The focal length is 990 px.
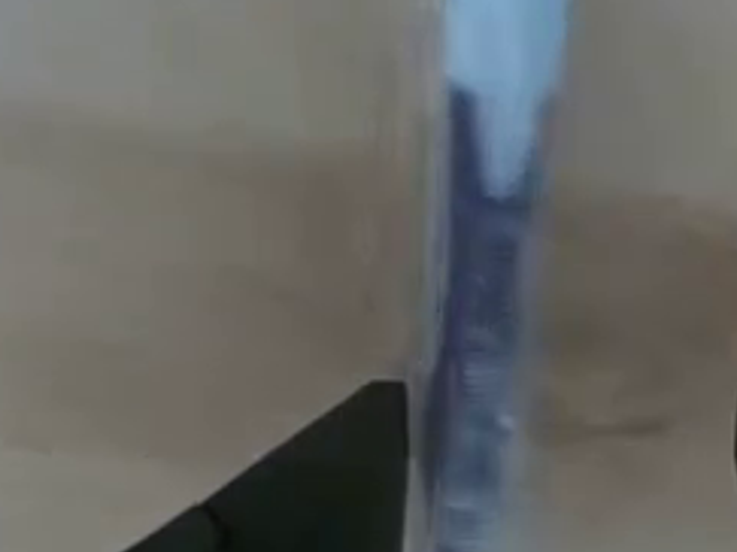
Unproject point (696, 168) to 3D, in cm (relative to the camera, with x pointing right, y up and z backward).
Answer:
(3.8, 1.3, -11.1)

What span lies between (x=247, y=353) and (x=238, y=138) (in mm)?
26

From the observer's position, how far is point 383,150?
0.374 ft

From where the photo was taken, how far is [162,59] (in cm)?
11.4

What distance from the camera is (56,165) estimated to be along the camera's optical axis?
0.118 m

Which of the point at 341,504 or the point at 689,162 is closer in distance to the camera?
the point at 341,504

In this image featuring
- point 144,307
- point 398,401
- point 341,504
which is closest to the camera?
point 341,504

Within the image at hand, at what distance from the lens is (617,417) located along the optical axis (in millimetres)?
120

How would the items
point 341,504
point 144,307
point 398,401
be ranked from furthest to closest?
point 144,307, point 398,401, point 341,504

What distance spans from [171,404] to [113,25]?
46mm

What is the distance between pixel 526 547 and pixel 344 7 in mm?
71

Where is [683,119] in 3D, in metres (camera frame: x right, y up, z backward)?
(0.036, 0.018, -0.109)

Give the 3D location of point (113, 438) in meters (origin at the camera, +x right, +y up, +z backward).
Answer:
(-0.031, -0.020, -0.127)

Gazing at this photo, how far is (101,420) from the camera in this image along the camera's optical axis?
0.127m

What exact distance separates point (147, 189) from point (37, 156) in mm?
13

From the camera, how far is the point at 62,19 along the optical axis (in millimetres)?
114

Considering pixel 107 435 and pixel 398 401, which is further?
pixel 107 435

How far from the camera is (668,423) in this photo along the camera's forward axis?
12.0cm

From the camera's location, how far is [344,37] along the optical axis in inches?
4.36

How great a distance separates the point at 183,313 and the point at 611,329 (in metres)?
0.052

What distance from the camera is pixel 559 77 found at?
4.31 inches
